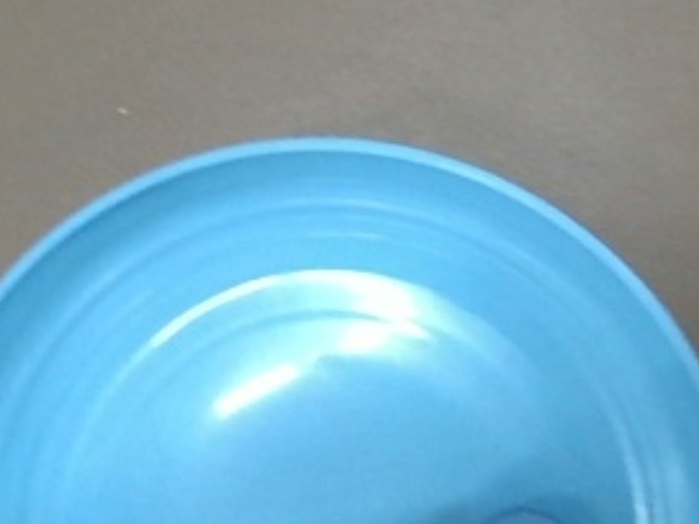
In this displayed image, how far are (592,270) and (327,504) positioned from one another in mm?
86

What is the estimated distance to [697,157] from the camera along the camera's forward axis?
24.6 cm

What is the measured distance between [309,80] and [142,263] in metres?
0.06

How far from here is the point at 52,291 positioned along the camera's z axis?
240mm

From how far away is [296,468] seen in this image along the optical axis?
0.25 m

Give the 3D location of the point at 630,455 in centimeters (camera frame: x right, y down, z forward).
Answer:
(6.7, 4.7, 23.4)

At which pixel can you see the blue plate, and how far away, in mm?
[165,419], 248 mm

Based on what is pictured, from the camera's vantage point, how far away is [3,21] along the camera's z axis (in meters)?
0.26

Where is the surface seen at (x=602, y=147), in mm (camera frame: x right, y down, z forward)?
(64, -29, 249)

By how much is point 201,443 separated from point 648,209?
12.6 centimetres

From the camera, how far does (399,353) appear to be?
24.5 centimetres

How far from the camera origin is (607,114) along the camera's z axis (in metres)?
0.25

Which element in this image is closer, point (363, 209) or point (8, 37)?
point (363, 209)

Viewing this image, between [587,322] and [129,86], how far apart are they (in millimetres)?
129

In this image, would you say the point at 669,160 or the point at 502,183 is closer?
the point at 502,183

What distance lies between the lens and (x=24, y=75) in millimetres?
261

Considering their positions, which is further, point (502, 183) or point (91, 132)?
point (91, 132)

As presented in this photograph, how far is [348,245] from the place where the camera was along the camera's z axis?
243mm
